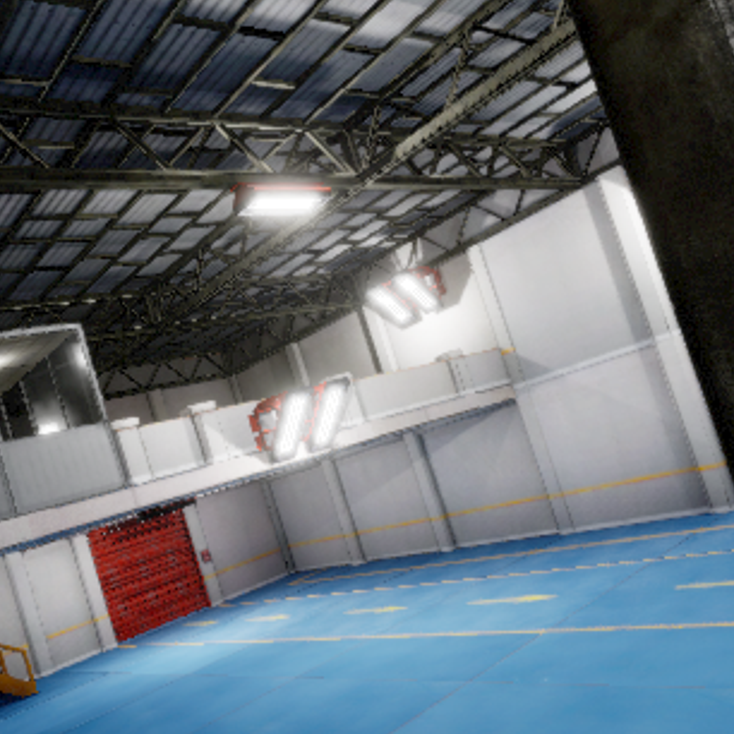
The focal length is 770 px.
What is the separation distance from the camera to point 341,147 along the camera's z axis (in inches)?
551

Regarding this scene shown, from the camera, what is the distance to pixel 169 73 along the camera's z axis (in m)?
10.4

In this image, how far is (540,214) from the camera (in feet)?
66.3

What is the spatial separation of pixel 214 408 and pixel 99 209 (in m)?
4.19

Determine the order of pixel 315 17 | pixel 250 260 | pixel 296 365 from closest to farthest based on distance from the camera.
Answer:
pixel 315 17 < pixel 250 260 < pixel 296 365

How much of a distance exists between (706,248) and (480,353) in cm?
1814

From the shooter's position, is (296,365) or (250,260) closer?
(250,260)

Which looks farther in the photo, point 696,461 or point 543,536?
point 543,536

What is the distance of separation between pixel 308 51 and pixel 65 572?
712 inches

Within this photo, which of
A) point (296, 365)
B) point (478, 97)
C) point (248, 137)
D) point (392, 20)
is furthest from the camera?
point (296, 365)

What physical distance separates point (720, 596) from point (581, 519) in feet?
28.1

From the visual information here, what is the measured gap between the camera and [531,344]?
20801mm

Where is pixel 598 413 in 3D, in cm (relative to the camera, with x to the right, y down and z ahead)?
(550, 125, 1982)

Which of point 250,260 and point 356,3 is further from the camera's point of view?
point 250,260

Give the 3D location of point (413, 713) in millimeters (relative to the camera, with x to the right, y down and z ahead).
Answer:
(592, 4701, 10154)

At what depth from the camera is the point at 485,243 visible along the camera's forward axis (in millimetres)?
21338

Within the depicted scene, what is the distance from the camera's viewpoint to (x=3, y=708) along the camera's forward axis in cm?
1802

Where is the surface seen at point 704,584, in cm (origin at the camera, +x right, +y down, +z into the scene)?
(521, 350, 1276)

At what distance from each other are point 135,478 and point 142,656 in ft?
32.1

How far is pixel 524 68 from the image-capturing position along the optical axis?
38.0ft

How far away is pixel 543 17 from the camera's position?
13.0 metres

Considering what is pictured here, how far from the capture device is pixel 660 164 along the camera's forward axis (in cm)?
274

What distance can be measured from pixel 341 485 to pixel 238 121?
16302 mm
